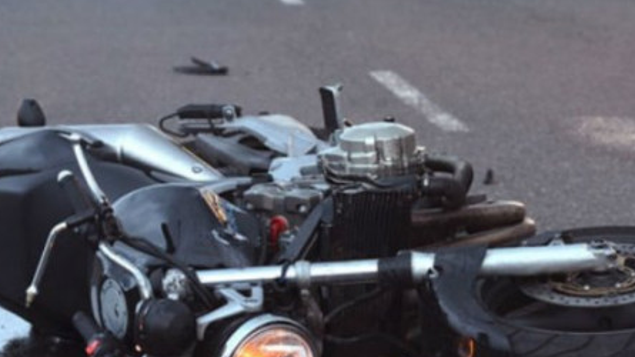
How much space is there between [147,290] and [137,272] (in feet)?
0.33

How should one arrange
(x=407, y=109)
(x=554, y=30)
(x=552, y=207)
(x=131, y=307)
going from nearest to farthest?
1. (x=131, y=307)
2. (x=552, y=207)
3. (x=407, y=109)
4. (x=554, y=30)

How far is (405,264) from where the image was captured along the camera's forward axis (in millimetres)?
8317

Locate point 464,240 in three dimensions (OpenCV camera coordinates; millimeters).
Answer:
(398, 168, 9277)

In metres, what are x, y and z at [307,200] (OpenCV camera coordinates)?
(-0.03, 0.06, 8.72)

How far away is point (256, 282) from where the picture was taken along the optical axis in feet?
27.1

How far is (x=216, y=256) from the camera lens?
8563 millimetres

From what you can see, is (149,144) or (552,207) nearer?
(149,144)

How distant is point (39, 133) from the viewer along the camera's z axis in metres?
9.74

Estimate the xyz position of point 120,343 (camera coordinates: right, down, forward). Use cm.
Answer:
(-50, 42, 867)

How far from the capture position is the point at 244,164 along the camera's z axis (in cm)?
976

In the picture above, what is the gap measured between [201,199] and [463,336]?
3.32 ft

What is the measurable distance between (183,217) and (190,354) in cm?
67

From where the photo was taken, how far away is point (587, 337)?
812 centimetres

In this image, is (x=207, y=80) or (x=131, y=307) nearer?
(x=131, y=307)

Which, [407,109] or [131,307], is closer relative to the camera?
[131,307]

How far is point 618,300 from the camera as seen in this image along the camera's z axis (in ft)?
27.9

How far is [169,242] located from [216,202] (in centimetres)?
27

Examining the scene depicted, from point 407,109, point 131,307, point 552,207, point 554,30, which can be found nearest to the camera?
point 131,307

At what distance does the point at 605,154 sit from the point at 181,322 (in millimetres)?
8458

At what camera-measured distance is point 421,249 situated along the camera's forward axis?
29.6 ft

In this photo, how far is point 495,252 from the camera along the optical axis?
27.9 feet

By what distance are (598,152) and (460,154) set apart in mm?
666
